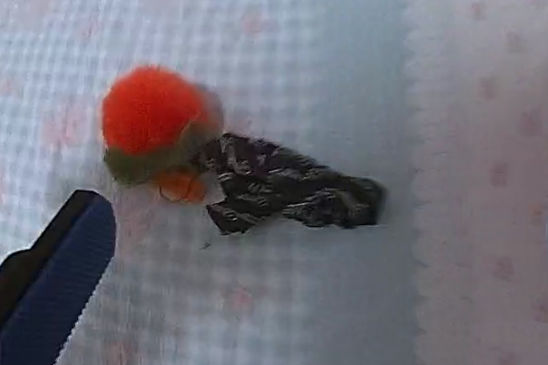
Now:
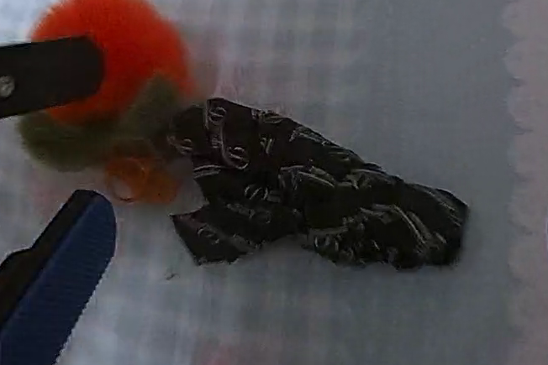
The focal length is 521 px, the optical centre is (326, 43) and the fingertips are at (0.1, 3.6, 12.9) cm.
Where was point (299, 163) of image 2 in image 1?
[279, 167]
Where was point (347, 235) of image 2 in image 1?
[308, 207]
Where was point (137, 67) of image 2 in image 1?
[179, 118]
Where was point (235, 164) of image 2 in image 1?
[242, 172]
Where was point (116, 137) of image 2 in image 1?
[168, 162]
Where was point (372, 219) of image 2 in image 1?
[323, 197]
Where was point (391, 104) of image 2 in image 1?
[336, 127]
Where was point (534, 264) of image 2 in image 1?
[429, 221]
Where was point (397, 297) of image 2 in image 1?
[344, 245]
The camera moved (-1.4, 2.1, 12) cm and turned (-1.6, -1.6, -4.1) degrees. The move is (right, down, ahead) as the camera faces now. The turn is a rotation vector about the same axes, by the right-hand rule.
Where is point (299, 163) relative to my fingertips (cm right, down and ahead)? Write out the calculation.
Match in image 1: (279, 167)
Lens distortion: too large to triangulate
Estimated depth ≈ 16.9 cm
Right of the camera = (x - centre x) × depth / focal length = (299 - 326) × 16.9 / 521 = -0.9 cm
Down from the camera = (y - centre y) × depth / focal length = (163 - 43) × 16.9 / 521 = 3.9 cm
From the fingertips = (right, down, depth) - fingertips = (-0.9, 3.9, 16.9) - (0.1, 3.6, 12.9) = (-1.0, 0.3, 4.0) cm
Would closing now pinch that exact spot? no
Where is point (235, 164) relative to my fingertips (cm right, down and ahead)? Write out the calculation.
Match in image 1: (242, 172)
Lens distortion: too large to triangulate
Estimated depth ≈ 17.4 cm
Right of the camera ≈ -3.1 cm
Down from the camera ≈ 4.2 cm
From the fingertips = (right, down, depth) - fingertips = (-3.1, 4.2, 17.4) - (0.1, 3.6, 12.9) = (-3.2, 0.6, 4.5) cm
Would closing now pinch that exact spot? no
